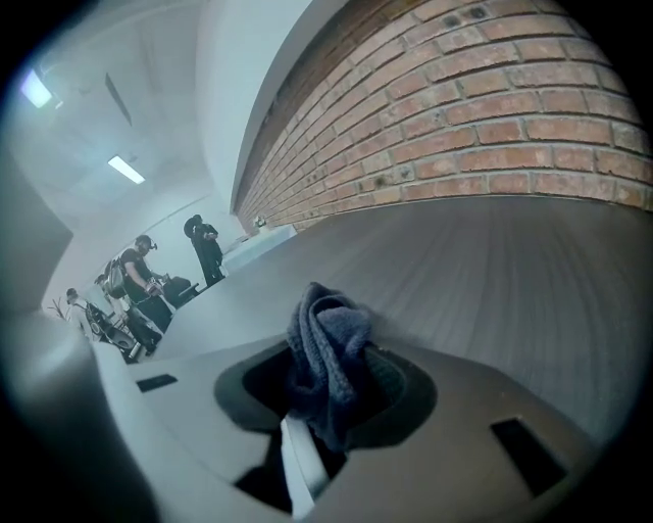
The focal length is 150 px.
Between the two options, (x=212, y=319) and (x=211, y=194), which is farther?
(x=211, y=194)

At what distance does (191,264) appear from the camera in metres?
2.784

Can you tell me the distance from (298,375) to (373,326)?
0.085m

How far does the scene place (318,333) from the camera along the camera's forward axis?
0.261 ft

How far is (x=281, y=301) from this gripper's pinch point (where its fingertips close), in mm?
147

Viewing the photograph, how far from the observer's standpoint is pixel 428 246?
207 mm

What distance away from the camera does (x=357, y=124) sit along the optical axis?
412mm

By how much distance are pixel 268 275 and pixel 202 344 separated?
0.688 ft

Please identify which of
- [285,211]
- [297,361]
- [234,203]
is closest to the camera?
[297,361]

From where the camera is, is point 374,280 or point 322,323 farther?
point 374,280

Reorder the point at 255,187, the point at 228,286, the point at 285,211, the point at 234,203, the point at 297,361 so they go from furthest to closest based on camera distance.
the point at 234,203 > the point at 255,187 > the point at 285,211 > the point at 228,286 > the point at 297,361

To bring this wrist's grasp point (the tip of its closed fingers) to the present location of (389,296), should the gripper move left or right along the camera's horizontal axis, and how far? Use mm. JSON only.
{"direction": "right", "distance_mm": 77}

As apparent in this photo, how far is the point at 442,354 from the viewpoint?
84 mm

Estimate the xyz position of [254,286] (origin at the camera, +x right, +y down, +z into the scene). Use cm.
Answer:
(-16.5, 6.3, 34.1)

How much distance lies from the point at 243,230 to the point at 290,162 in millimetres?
3371

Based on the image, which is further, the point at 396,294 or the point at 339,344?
the point at 396,294

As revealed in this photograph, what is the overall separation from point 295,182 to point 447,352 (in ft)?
3.250

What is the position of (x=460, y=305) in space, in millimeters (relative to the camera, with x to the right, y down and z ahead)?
(120, 41, 108)

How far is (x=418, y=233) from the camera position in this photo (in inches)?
9.97

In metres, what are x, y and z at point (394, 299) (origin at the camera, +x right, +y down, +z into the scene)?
(0.073, 0.042, 0.152)

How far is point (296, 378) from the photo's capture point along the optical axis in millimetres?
76

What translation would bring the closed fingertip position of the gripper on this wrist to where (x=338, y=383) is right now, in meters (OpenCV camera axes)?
(0.014, 0.011, -0.039)

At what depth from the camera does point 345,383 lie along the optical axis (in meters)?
0.067

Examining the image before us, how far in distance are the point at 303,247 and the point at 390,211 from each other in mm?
283

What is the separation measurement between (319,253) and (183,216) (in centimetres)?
432.4

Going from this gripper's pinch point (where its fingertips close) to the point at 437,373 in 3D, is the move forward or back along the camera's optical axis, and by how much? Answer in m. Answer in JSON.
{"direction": "back", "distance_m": 0.031}

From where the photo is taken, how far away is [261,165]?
108.4 centimetres
